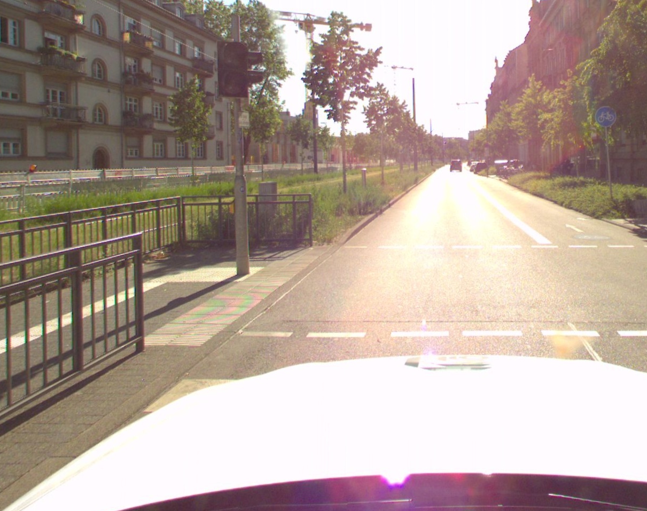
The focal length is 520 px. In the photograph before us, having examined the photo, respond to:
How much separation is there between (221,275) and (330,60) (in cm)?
1005

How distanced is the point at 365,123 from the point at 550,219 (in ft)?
49.2

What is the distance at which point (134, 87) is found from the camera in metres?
42.6

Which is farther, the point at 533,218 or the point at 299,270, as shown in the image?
the point at 533,218

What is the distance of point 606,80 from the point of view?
45.9ft

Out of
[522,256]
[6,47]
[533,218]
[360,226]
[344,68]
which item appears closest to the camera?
[522,256]

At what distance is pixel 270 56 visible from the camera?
2506 inches

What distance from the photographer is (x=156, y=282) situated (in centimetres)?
757

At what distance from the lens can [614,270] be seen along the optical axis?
21.4 feet

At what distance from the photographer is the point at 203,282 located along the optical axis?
7413 mm

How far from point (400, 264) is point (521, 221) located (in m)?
6.33

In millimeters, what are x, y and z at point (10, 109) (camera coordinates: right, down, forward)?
(-17384, -8479, 33380)

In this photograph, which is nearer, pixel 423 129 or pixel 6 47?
pixel 6 47

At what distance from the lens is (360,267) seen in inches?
311

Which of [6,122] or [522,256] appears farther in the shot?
[6,122]

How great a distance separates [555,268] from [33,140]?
3543 cm

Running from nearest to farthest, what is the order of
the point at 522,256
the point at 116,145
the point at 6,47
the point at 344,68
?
the point at 522,256, the point at 344,68, the point at 6,47, the point at 116,145

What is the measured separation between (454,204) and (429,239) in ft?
27.7

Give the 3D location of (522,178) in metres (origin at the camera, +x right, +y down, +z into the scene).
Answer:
(12.44, -4.53, 30.65)

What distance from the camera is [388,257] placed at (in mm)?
8568

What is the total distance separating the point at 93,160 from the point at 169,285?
36.6 meters

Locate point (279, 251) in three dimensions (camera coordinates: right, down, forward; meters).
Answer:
(-0.69, -0.08, 9.42)

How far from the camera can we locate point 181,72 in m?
50.7
